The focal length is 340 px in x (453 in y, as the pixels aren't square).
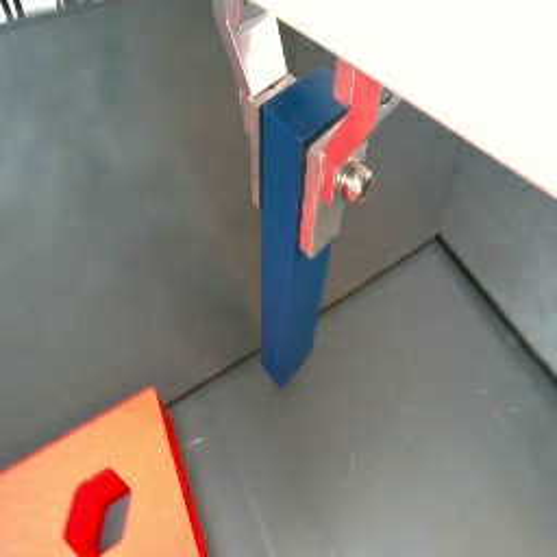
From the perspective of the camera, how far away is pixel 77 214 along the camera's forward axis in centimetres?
22.1

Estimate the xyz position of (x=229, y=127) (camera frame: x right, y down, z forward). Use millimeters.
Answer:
(-31, -85, 251)

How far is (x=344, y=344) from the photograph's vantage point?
29.6cm

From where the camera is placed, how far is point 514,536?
234mm

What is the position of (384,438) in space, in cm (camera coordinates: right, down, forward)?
(8.6, 9.1, 26.1)

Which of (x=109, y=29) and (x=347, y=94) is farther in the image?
(x=109, y=29)

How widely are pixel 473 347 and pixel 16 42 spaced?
37.4 centimetres

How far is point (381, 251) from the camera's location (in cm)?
32.0

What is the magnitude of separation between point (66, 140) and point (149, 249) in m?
0.071

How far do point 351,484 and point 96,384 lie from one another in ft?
0.620

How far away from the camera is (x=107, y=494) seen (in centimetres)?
22.0

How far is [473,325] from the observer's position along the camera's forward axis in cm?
30.9

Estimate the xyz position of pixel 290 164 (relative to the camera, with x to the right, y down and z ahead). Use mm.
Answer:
(7, -34, 131)

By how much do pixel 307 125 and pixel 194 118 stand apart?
0.466 ft

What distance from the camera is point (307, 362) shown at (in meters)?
0.288

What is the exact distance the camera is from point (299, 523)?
23.3 centimetres

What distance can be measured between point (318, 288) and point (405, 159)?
0.177 m

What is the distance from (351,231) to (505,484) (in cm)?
18.6

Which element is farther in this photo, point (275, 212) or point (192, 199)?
point (192, 199)

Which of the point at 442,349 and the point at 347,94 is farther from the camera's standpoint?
the point at 442,349

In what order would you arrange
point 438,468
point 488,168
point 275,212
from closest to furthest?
1. point 275,212
2. point 438,468
3. point 488,168

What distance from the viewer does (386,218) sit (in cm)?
31.7

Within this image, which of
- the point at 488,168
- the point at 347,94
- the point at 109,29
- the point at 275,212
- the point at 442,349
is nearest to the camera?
the point at 347,94
